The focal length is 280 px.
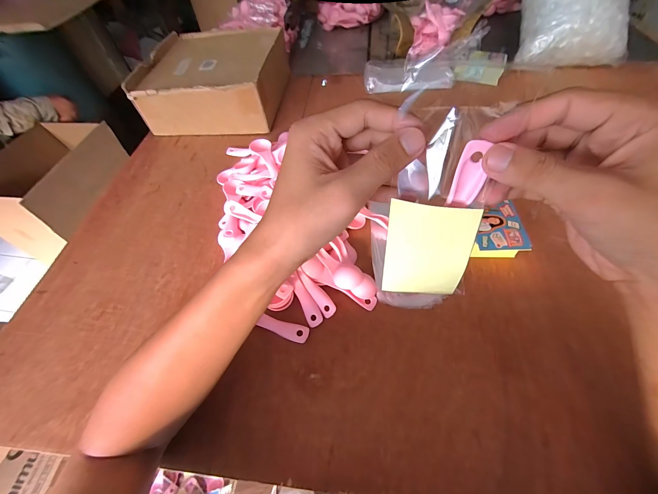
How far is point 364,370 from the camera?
1.007 ft

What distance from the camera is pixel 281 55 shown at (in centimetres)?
63.2

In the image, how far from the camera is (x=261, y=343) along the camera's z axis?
0.320 meters

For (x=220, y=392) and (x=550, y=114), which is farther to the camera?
(x=220, y=392)

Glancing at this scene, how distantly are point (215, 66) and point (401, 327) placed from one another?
2.086 ft

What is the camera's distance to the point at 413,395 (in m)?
0.290

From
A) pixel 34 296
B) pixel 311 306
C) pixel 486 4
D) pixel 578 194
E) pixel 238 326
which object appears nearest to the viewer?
pixel 578 194

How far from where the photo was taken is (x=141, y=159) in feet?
1.847

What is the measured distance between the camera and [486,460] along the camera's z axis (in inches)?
10.17

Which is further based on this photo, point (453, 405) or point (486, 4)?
point (486, 4)

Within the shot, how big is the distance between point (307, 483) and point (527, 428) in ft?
0.698

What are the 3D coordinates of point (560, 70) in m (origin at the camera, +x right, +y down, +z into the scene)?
(0.515, -0.394, 0.635)

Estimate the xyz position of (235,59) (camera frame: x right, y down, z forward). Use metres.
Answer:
(-0.202, -0.405, 0.614)

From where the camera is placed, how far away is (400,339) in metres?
0.322

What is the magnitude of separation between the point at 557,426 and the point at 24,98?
108.49 inches

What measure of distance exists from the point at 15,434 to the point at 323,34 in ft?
3.757

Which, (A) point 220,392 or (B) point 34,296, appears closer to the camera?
(A) point 220,392

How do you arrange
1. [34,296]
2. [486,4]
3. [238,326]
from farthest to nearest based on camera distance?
[486,4], [34,296], [238,326]

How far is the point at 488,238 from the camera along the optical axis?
1.158 ft

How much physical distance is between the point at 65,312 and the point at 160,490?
0.563 m

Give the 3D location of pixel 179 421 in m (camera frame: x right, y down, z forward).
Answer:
(-0.126, 0.147, 0.240)

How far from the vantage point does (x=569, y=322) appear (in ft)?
1.032

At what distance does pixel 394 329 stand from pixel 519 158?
226 mm
